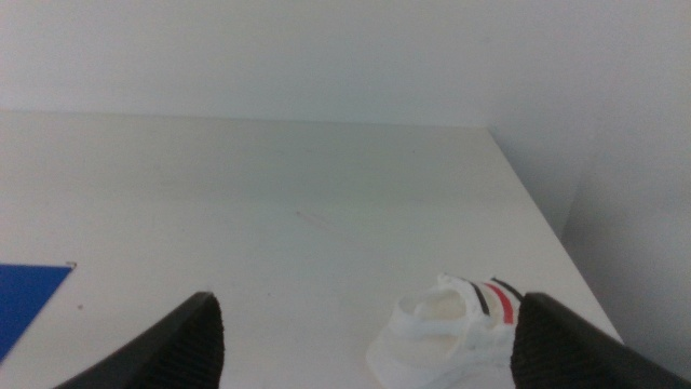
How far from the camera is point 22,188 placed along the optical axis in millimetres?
495

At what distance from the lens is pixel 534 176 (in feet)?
2.363

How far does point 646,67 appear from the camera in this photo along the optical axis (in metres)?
0.578

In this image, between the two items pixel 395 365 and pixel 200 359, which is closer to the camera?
pixel 200 359

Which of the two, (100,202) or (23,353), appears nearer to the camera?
(23,353)

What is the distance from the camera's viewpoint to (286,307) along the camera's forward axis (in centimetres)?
34.9

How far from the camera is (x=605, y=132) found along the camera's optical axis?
658mm

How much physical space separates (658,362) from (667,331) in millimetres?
40

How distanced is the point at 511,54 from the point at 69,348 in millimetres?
581

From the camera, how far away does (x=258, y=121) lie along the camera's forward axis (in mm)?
680

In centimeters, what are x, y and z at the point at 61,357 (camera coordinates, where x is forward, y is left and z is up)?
(30.4, 17.2, -9.9)

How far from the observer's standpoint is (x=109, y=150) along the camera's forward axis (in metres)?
0.582

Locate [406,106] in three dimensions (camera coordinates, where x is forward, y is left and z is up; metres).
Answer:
(0.663, -0.093, 0.123)

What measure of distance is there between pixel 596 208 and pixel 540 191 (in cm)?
8.3

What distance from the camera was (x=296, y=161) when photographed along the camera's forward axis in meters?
0.566

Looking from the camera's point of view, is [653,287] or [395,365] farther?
[653,287]

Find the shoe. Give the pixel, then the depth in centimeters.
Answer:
[454,331], 28.7 centimeters

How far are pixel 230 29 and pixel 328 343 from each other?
0.436m
